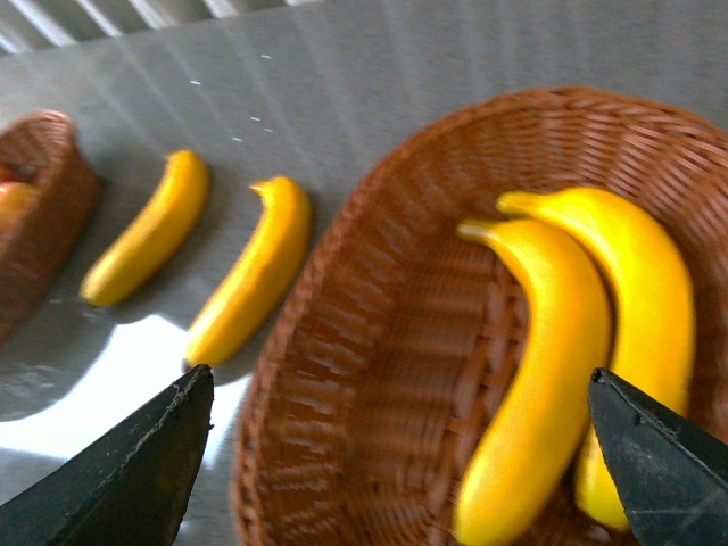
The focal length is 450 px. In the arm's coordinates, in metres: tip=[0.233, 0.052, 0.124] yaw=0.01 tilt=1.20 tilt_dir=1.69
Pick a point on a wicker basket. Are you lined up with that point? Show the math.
Wicker basket: at (388, 363)
Where the gripper would land, going straight down: (462, 507)
Gap right in the image ≈ -0.038 m
Gap up in the image ≈ 0.090 m
Image right, in the arm's axes = (cos(yaw), sin(yaw)) = (cos(0.01), sin(0.01)) = (1.000, 0.010)
Image up, in the arm's axes = (-sin(yaw), cos(yaw)) = (-0.010, 1.000)
Move = gap right × image right + gap up × image up = -0.038 × (1.000, 0.010) + 0.090 × (-0.010, 1.000) = (-0.039, 0.090) m
Goal = tip + move = (0.233, 0.052) + (-0.039, 0.090) = (0.194, 0.142) m
Distance to move = √((-0.039)² + 0.090²) = 0.098 m
Lined up (within 0.02 m)? 0.098 ≥ 0.02, so no
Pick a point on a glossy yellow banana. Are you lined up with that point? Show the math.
Glossy yellow banana: at (266, 267)
Where the gripper would land, going straight down: (462, 507)
Gap right in the image ≈ -0.123 m
Gap up in the image ≈ 0.168 m
Image right, in the arm's axes = (cos(yaw), sin(yaw)) = (cos(0.01), sin(0.01)) = (1.000, 0.010)
Image up, in the arm's axes = (-sin(yaw), cos(yaw)) = (-0.010, 1.000)
Move = gap right × image right + gap up × image up = -0.123 × (1.000, 0.010) + 0.168 × (-0.010, 1.000) = (-0.125, 0.167) m
Goal = tip + move = (0.233, 0.052) + (-0.125, 0.167) = (0.108, 0.219) m
Distance to move = √((-0.125)² + 0.167²) = 0.209 m
Lined up (within 0.02 m)? 0.209 ≥ 0.02, so no
